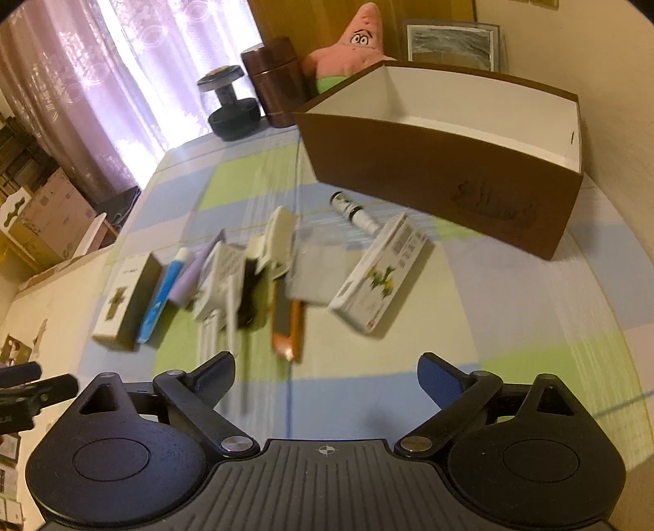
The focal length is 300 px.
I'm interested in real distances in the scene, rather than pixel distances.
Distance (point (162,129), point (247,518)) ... 186.7cm
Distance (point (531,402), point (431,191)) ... 29.3cm
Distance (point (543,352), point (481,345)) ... 6.3cm
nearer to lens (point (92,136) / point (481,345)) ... Point (481,345)
